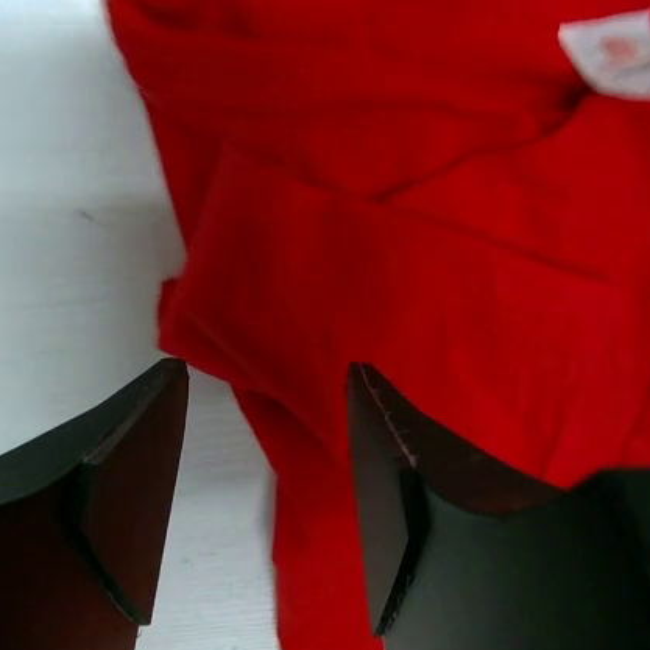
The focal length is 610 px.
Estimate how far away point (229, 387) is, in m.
0.194
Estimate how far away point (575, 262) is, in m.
0.188
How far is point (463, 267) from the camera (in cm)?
18.4
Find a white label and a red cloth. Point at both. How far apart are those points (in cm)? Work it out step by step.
White label: at (621, 53), depth ≈ 16.2 cm
Red cloth: at (407, 190), depth ≈ 17.2 cm
Gap in the image plane ≈ 6.6 cm
Depth gap = 17.2 - 16.2 = 1.0 cm
Straight-line distance = √(gap in the image plane² + depth gap²) = √(6.6² + 1.0²) = 6.7 cm
